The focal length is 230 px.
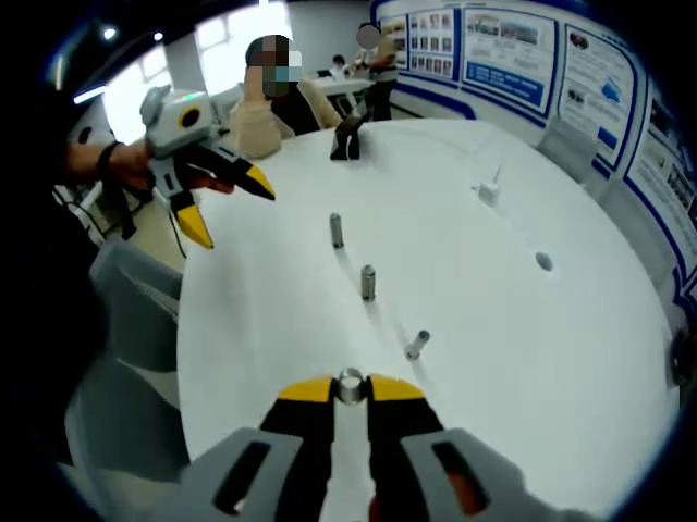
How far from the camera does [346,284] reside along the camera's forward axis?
0.963 feet

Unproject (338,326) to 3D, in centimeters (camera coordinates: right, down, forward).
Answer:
(-1.6, 6.7, 25.9)

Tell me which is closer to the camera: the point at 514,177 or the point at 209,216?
the point at 209,216

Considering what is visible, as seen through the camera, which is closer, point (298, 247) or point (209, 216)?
point (298, 247)

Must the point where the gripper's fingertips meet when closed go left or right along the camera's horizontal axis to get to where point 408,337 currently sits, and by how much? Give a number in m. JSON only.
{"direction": "right", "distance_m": 0.060}

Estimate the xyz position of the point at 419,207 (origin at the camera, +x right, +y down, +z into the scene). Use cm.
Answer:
(11.8, -10.9, 37.9)

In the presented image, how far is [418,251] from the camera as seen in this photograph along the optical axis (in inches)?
12.55

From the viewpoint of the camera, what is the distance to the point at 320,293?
0.288 metres

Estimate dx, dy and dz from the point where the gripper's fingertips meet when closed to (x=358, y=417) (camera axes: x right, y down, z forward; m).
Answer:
(0.003, 0.087, 0.071)

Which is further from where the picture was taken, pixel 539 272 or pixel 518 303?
pixel 539 272

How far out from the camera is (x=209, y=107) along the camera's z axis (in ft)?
0.532

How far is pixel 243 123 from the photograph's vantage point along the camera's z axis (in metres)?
0.488

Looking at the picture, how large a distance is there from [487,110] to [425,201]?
2.380 metres

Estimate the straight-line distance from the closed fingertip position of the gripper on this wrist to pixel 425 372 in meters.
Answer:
0.130

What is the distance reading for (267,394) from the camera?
0.694 feet

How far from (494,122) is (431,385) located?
2591 millimetres

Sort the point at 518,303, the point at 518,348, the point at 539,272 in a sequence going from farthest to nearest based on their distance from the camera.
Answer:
1. the point at 539,272
2. the point at 518,303
3. the point at 518,348

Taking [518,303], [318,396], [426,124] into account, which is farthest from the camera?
[426,124]

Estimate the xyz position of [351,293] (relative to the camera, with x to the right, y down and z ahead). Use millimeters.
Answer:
(-1, 30, 285)

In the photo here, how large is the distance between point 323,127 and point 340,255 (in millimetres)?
730

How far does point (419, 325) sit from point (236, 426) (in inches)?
9.59

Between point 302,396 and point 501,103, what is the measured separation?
8.600ft

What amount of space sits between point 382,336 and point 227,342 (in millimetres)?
194

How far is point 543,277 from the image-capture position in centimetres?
27.4

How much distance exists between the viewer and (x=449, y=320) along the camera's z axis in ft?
0.830

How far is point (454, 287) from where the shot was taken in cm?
27.9

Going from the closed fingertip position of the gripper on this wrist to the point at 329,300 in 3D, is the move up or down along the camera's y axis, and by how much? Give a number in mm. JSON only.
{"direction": "up", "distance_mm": 23}
